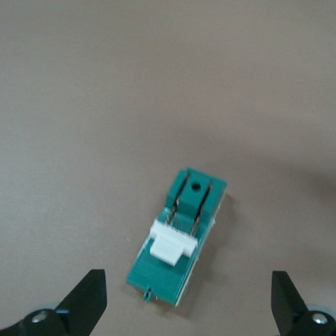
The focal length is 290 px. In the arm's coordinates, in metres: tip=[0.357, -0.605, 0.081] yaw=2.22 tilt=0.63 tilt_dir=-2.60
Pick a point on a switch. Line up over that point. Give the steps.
Switch: at (182, 246)
Spot straight below the gripper: (187, 306)
Gap right in the picture ≈ -0.004 m
Gap up in the picture ≈ 0.037 m
Picture right, in the arm's axes = (cos(yaw), sin(yaw)) = (cos(2.22), sin(2.22)) = (-0.605, 0.797)
Picture up, in the arm's axes = (-sin(yaw), cos(yaw)) = (-0.797, -0.605)
Move = gap right × picture right + gap up × picture up = -0.004 × (-0.605, 0.797) + 0.037 × (-0.797, -0.605) = (-0.027, -0.026) m
Target = tip + move = (0.357, -0.605) + (-0.027, -0.026) = (0.330, -0.631) m
Length of the move = √((-0.027)² + (-0.026)²) = 0.037 m
Lined up to begin with (within 0.02 m)? 0.037 ≥ 0.02, so no
